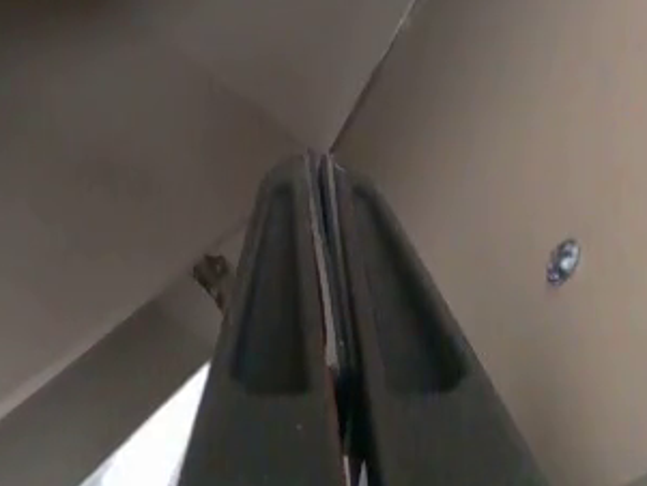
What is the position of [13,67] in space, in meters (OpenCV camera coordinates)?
(-0.207, -0.117, 0.448)

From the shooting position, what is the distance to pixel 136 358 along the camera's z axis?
0.615 meters

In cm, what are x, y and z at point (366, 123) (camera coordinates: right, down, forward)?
(2.8, -8.1, 47.6)

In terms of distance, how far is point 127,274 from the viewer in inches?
14.53

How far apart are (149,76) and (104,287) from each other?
0.199m

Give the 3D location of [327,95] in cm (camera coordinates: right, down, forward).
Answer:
(0.2, -10.1, 48.0)

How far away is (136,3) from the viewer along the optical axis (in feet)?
1.723

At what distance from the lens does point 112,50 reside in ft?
1.634

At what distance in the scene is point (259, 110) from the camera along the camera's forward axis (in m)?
0.514

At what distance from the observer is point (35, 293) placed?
339 millimetres

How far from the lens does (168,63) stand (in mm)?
513

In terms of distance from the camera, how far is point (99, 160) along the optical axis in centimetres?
41.8

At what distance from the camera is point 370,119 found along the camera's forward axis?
47.2 cm
